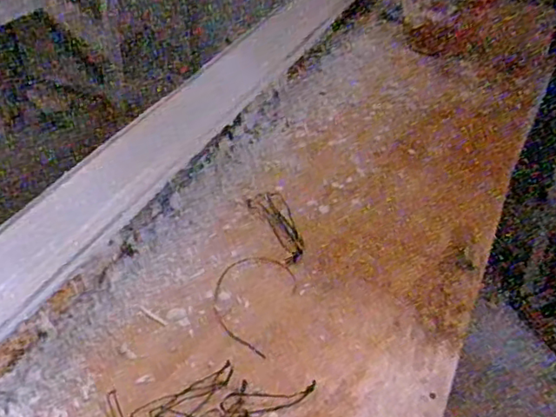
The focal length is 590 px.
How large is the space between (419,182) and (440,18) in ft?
1.388

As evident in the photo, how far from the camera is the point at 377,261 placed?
0.815 metres

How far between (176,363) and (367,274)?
0.282 metres

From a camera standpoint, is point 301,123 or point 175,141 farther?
point 301,123

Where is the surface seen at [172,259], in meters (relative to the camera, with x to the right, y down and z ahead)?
(-0.142, 0.069, 0.793)

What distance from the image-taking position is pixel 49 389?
0.636 m

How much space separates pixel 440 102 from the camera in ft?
3.627

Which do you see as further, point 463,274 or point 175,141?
point 175,141

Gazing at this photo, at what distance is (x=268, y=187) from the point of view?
0.919 meters

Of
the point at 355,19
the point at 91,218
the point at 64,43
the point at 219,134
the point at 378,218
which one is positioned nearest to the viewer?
the point at 91,218

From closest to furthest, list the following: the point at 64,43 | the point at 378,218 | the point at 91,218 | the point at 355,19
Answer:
the point at 91,218 < the point at 378,218 < the point at 355,19 < the point at 64,43

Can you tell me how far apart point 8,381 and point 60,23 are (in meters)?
1.449

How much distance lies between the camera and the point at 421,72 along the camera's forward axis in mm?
1193

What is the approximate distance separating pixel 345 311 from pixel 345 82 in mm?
568

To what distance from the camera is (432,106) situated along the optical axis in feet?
3.657

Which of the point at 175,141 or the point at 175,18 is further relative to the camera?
the point at 175,18

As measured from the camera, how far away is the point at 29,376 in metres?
0.646

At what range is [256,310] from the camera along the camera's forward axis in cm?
73.3

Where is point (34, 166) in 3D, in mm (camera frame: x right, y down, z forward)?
(-860, -149, 2073)

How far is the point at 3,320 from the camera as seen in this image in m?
0.647

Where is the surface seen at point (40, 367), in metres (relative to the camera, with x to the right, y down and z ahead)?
(-0.265, 0.177, 0.655)

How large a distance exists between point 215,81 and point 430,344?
1.941 feet

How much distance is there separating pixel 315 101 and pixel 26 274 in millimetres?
618
